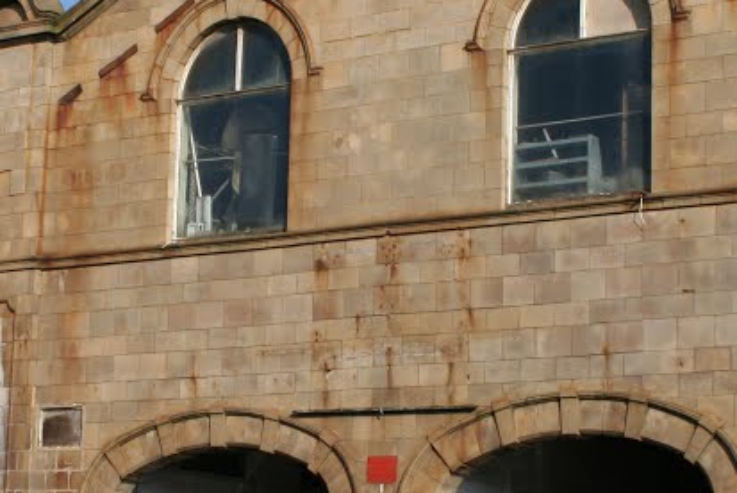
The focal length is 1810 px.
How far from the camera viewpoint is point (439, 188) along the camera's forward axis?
72.2ft

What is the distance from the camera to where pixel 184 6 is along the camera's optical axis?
964 inches

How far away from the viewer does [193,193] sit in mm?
24175

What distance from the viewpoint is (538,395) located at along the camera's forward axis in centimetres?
2076

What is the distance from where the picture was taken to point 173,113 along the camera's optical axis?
2436 cm

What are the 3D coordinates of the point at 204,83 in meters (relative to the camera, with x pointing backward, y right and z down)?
(-24.42, -2.20, -2.18)

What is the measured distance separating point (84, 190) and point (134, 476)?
4043 mm

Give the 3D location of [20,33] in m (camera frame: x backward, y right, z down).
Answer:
(-25.45, -4.85, -2.96)

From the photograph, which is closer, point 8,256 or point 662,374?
point 662,374

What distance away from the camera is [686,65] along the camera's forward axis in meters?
20.7

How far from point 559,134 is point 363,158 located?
2.55 meters

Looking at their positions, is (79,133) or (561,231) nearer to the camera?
(561,231)

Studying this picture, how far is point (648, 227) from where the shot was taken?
807 inches

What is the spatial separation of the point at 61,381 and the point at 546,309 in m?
7.15

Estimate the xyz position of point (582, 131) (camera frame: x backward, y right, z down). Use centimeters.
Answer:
(-2140, 251, -134)

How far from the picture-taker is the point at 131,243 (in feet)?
79.3

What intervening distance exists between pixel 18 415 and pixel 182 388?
2.62 meters

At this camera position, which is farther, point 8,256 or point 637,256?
point 8,256

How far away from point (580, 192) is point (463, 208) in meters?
1.45

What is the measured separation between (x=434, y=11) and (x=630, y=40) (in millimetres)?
2607

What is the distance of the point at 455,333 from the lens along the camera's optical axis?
21499 mm
